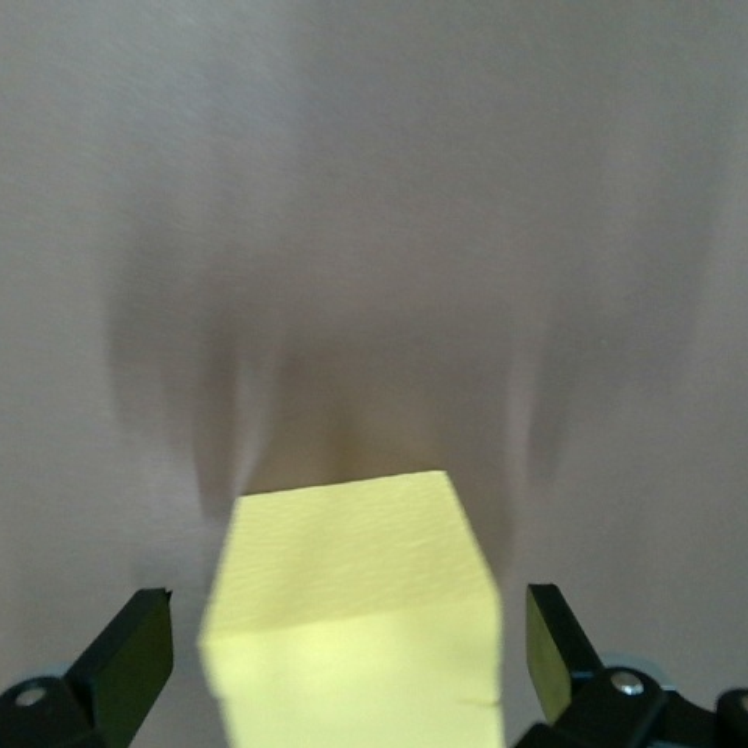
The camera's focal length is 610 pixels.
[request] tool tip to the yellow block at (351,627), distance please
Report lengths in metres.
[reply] Roughly 0.052 m.
